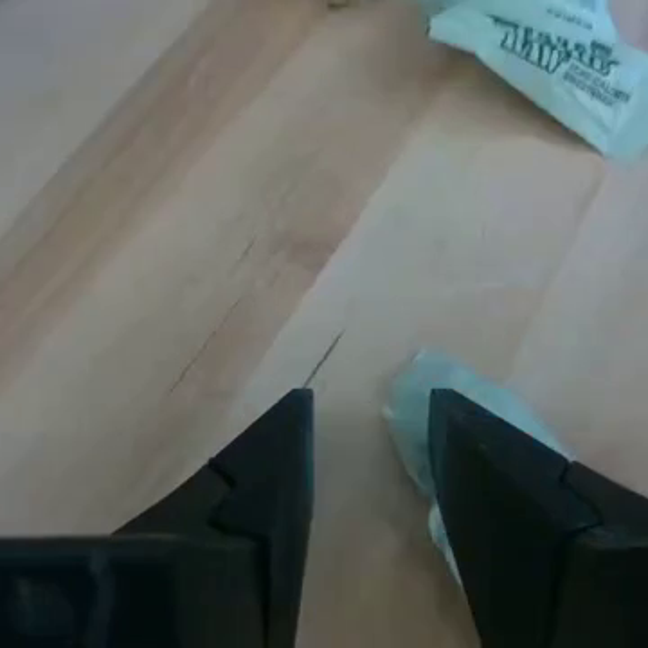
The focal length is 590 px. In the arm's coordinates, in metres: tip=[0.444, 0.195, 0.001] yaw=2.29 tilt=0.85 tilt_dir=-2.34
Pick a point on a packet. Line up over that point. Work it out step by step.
Packet: pixel (605, 87)
Where the gripper would land: (385, 434)
Error right in the picture ≈ 0.058 m
Error up in the picture ≈ 0.082 m
Picture right, in the arm's axes = (cos(yaw), sin(yaw)) = (cos(2.29), sin(2.29)) = (-0.659, 0.752)
Picture up, in the arm's axes = (-sin(yaw), cos(yaw)) = (-0.752, -0.659)
Move = error right × picture right + error up × picture up = 0.058 × (-0.659, 0.752) + 0.082 × (-0.752, -0.659) = (-0.100, -0.010) m
New position = tip + move = (0.444, 0.195) + (-0.100, -0.010) = (0.344, 0.185) m
Distance to move = √((-0.100)² + (-0.010)²) = 0.100 m
Lined up before the move (within 0.02 m)? 0.100 ≥ 0.02, so no
